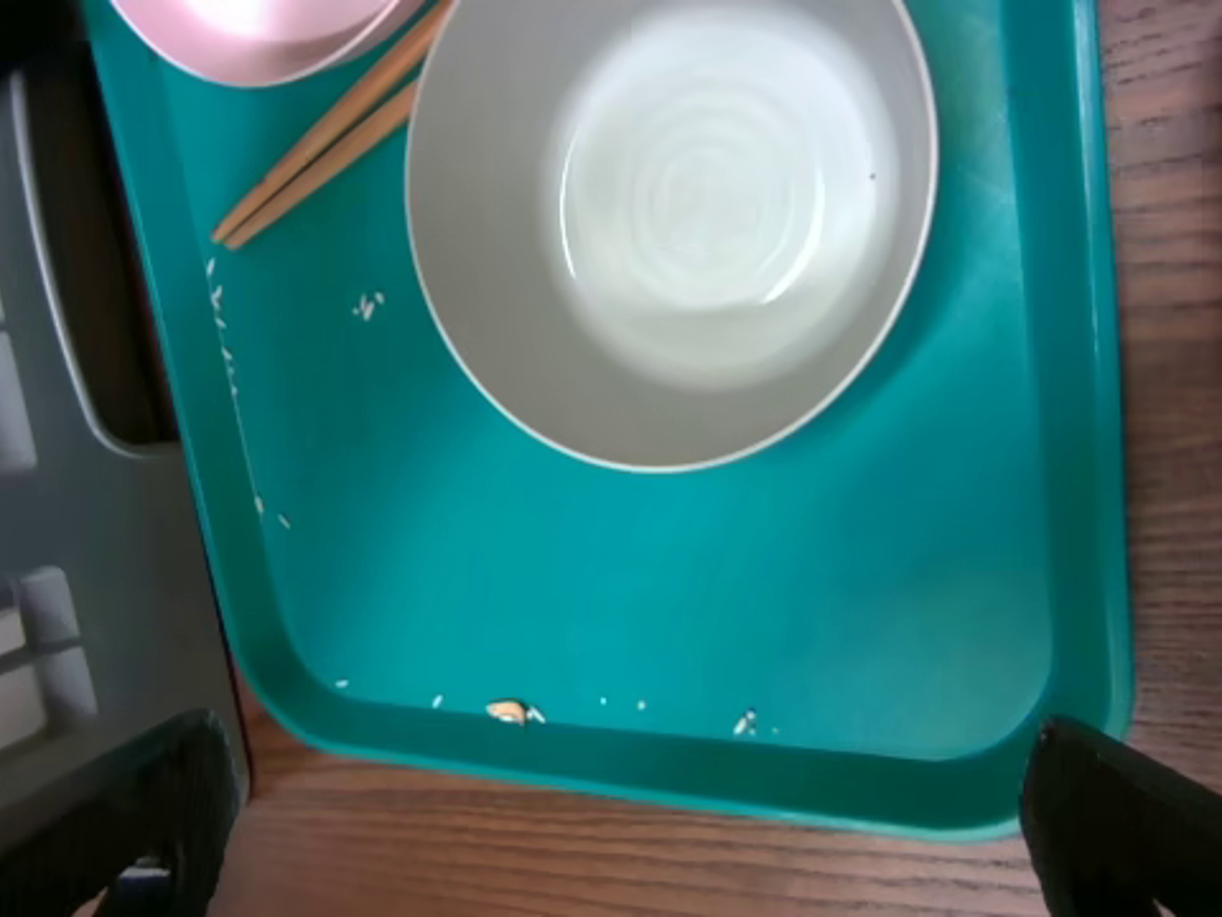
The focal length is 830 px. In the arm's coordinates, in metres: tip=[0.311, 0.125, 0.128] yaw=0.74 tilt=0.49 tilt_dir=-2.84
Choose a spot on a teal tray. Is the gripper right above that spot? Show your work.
Teal tray: pixel (861, 584)
Going straight down, the gripper lands at: (851, 486)
Gap right in the image ≈ 0.004 m
Gap up in the image ≈ -0.025 m
Image right, in the arm's axes = (cos(yaw), sin(yaw)) = (cos(0.74), sin(0.74)) = (0.738, 0.674)
Image up, in the arm's axes = (-sin(yaw), cos(yaw)) = (-0.674, 0.738)
Move = gap right × image right + gap up × image up = 0.004 × (0.738, 0.674) + (-0.025) × (-0.674, 0.738) = (0.020, -0.016) m
Goal = tip + move = (0.311, 0.125) + (0.020, -0.016) = (0.331, 0.109) m
Distance to move = √(0.020² + (-0.016)²) = 0.026 m
Lined up (within 0.02 m)? 0.026 ≥ 0.02, so no
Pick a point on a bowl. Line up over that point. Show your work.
Bowl: pixel (673, 161)
Going straight down, the gripper lands at: (851, 486)
Gap right in the image ≈ -0.050 m
Gap up in the image ≈ 0.082 m
Image right, in the arm's axes = (cos(yaw), sin(yaw)) = (cos(0.74), sin(0.74)) = (0.738, 0.674)
Image up, in the arm's axes = (-sin(yaw), cos(yaw)) = (-0.674, 0.738)
Move = gap right × image right + gap up × image up = -0.050 × (0.738, 0.674) + 0.082 × (-0.674, 0.738) = (-0.092, 0.027) m
Goal = tip + move = (0.311, 0.125) + (-0.092, 0.027) = (0.219, 0.152) m
Distance to move = √((-0.092)² + 0.027²) = 0.096 m
Lined up before the move (within 0.02 m)? 0.096 ≥ 0.02, so no
